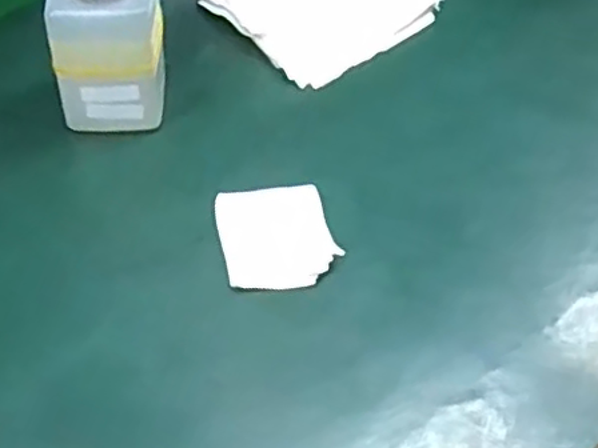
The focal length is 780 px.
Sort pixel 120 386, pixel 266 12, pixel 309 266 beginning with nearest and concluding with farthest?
pixel 120 386, pixel 309 266, pixel 266 12

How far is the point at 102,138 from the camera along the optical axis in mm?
403

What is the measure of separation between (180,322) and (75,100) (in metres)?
0.13

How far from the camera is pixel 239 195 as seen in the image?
382 mm

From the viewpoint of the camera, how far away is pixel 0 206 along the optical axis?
37.9 centimetres

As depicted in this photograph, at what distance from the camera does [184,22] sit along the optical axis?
0.46 meters

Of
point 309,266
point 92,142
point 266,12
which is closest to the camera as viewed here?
point 309,266

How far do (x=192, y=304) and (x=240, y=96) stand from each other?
0.13m

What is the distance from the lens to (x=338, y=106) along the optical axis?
0.43 metres

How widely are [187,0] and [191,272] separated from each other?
0.620 feet

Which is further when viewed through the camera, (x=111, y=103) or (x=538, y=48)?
(x=538, y=48)

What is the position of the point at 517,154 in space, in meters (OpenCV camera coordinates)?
(0.110, -0.035, 0.418)

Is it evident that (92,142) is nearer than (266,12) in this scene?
Yes

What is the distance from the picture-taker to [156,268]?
0.36 m

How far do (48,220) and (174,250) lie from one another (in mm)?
69

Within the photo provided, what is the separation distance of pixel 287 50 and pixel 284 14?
2.2 cm

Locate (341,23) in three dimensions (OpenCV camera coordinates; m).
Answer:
(0.022, -0.114, 0.452)

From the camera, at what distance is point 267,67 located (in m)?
0.44

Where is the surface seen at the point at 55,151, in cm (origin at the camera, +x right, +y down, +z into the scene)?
(-12.9, -3.9, 39.9)

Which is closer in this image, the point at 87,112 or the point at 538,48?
the point at 87,112

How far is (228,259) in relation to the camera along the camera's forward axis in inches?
14.24

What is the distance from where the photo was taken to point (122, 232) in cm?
37.2

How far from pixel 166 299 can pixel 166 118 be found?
111 millimetres
